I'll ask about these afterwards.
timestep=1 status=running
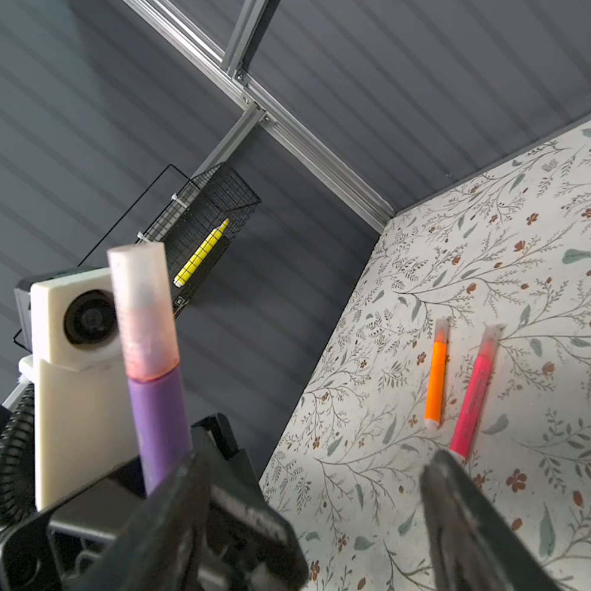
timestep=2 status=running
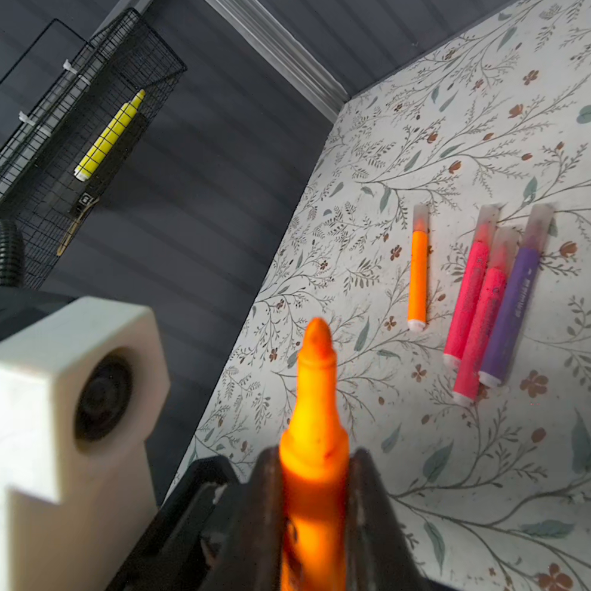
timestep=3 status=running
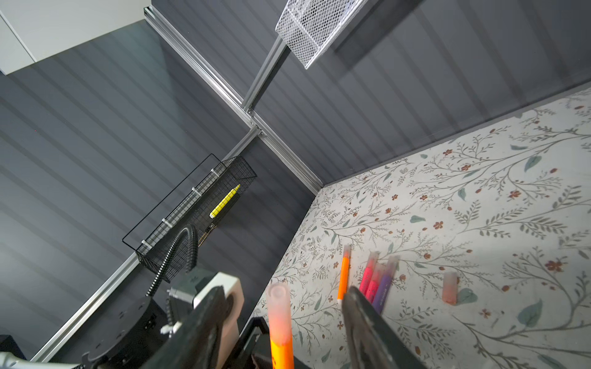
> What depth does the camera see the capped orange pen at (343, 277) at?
Around 44.3 cm.
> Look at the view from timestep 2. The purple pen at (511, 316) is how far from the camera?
Around 28.0 cm.
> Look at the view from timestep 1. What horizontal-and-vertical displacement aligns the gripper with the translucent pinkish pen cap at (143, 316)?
Left by 4.8 cm and up by 1.9 cm.
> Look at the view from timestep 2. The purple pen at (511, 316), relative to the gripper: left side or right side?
Right.
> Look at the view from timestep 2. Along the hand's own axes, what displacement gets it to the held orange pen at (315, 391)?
Right by 0.1 cm, up by 3.3 cm and back by 0.8 cm.
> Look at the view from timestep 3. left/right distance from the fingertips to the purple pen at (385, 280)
Right by 18.0 cm.
